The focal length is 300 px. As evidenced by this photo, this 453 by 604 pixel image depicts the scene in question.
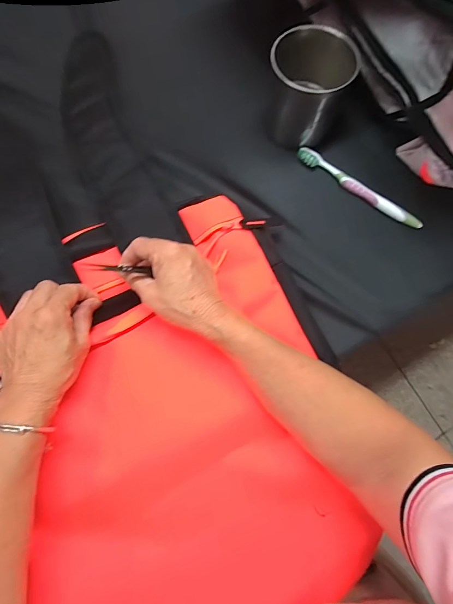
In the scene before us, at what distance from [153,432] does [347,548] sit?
23.4cm

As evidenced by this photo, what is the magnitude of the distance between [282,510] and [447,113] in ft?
1.576

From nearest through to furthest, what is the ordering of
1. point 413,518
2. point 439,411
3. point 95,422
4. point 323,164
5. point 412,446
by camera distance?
point 413,518 → point 412,446 → point 95,422 → point 323,164 → point 439,411

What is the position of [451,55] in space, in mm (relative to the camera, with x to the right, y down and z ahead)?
(237, -259, 320)

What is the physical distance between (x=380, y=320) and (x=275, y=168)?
24.6cm

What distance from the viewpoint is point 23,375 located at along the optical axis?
270 millimetres

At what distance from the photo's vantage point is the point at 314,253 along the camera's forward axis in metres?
0.385

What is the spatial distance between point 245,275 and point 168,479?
23.4 centimetres

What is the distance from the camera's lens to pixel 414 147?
0.402 meters

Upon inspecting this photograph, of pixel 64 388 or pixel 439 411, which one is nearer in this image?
pixel 64 388

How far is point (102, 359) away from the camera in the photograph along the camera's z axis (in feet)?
1.102

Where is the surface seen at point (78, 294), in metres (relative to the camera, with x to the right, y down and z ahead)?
(-0.157, -0.008, 0.322)

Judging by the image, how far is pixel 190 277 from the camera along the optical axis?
291 mm

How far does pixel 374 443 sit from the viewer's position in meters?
0.269

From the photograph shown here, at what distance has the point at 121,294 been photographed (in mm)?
367

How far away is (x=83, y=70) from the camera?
0.453 metres

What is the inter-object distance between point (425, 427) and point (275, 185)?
106.4cm

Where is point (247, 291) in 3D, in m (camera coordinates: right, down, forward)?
(0.024, -0.012, 0.342)

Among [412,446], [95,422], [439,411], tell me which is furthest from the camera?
[439,411]

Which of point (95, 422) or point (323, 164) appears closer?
point (95, 422)

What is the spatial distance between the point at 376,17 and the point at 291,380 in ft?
1.524

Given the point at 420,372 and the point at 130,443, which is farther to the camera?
the point at 420,372

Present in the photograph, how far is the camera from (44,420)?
10.51 inches
